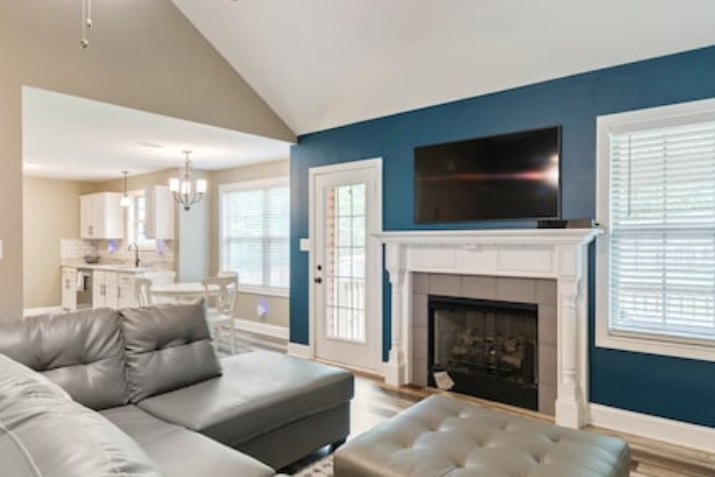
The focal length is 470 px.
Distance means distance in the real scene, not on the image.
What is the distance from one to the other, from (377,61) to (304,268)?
233cm

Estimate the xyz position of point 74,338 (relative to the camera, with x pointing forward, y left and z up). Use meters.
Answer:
(2.14, 1.39, -0.49)

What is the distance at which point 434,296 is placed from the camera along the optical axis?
4.21 metres

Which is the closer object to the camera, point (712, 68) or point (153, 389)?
point (153, 389)

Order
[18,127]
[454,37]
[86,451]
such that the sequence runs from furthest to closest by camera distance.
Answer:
[454,37]
[18,127]
[86,451]

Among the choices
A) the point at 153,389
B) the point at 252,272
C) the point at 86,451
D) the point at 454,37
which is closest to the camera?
the point at 86,451

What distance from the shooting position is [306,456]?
2.61 meters

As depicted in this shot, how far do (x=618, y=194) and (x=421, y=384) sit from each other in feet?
7.10

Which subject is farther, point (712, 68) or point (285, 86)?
point (285, 86)

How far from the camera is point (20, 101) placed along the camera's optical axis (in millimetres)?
3007

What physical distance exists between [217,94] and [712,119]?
12.4 feet

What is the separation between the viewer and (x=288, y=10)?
3.80m

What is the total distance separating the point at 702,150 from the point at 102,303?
25.1 ft

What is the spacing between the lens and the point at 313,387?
99.9 inches

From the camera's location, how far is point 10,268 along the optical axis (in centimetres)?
296

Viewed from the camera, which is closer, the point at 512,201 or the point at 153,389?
the point at 153,389

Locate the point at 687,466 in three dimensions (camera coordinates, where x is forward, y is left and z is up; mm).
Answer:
(2889, -1892, -1321)

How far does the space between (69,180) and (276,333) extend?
5154 millimetres

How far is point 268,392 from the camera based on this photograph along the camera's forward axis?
2366 mm

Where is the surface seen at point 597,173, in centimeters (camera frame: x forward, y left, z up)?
(348, -167, 46)

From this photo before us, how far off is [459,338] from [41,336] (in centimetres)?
322

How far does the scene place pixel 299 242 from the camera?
5248mm

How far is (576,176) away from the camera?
3566mm
